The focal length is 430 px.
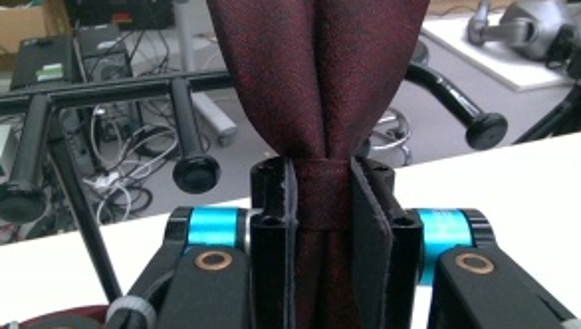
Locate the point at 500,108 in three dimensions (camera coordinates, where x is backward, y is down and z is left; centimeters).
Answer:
(-188.7, -24.4, -90.7)

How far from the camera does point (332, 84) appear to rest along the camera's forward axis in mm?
91

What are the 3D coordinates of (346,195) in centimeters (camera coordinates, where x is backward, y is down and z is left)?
(-9.4, 0.7, -1.2)

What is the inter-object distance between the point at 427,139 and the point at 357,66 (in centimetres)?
168.9

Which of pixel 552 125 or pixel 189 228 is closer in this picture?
pixel 189 228

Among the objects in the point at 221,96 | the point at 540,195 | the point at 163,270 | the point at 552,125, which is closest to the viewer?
the point at 163,270

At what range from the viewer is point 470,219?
80mm

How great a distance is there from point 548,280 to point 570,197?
117mm

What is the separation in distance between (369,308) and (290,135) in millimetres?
39

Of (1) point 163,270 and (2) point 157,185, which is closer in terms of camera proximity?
(1) point 163,270

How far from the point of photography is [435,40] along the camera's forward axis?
8.098 ft

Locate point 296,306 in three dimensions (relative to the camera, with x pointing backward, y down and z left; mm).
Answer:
(-88, 29, -1)

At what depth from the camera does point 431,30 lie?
2557 mm

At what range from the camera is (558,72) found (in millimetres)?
2094

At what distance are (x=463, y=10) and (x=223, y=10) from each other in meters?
3.168

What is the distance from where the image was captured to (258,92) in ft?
0.303

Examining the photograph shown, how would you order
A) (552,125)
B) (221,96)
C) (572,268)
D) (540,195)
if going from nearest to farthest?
(572,268), (540,195), (552,125), (221,96)

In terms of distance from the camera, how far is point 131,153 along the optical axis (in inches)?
60.27

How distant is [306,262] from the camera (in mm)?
90

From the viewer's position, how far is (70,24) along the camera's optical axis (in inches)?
91.54

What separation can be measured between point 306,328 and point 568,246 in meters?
0.346

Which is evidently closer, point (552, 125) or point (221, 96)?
point (552, 125)

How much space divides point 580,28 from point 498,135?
2.445 m
